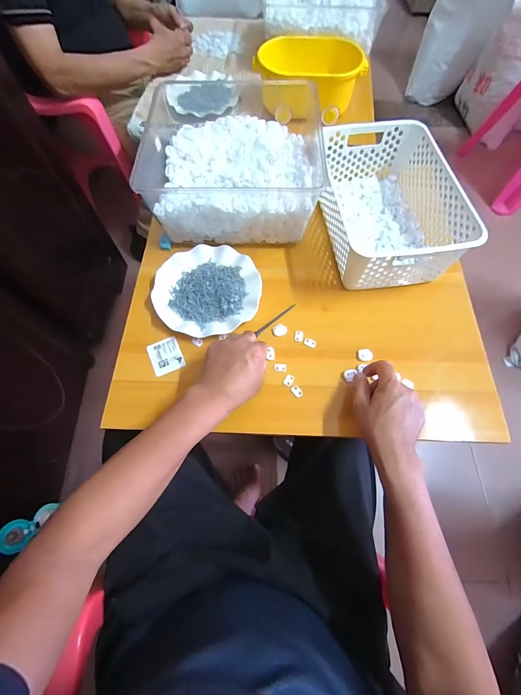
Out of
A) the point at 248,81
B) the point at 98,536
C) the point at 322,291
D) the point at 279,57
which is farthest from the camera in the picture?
the point at 248,81

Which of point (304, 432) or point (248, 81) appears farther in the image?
point (248, 81)

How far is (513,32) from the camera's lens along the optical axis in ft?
4.022

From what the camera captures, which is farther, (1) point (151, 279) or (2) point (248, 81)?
(2) point (248, 81)

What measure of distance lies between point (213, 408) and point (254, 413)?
12.4 cm

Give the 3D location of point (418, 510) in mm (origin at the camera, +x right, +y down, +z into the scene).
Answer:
(174, 179, 338)

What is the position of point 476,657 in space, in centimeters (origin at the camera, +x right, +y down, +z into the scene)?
(19.7, 28.3, 28.0)

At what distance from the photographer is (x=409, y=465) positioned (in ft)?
1.166

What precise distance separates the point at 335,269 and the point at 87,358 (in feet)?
2.731

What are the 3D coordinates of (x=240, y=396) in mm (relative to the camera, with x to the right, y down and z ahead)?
(-26, 63, 395)

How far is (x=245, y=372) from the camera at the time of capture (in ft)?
1.312

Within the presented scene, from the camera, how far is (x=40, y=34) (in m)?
0.710

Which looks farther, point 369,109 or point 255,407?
point 369,109

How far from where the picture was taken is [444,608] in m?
0.300

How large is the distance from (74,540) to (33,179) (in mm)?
809

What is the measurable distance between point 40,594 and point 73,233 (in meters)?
0.888

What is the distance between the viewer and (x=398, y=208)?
0.610m

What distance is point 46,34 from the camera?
717mm

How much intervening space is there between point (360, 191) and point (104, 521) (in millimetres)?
702

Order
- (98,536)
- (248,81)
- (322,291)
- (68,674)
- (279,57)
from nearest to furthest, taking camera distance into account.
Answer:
1. (98,536)
2. (68,674)
3. (322,291)
4. (279,57)
5. (248,81)

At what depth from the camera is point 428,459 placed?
0.962 metres

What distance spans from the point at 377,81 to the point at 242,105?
174.2 cm

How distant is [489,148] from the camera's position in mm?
1479
